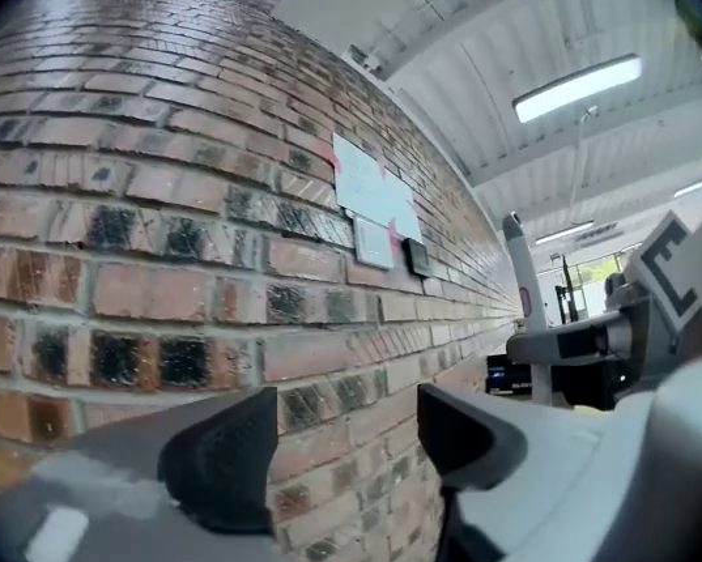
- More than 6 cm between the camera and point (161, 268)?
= yes
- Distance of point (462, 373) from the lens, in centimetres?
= 51.1
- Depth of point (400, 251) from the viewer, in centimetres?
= 42.7
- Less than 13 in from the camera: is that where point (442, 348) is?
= no
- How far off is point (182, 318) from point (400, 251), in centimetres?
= 39.8
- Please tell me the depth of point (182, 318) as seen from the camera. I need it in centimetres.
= 14.6
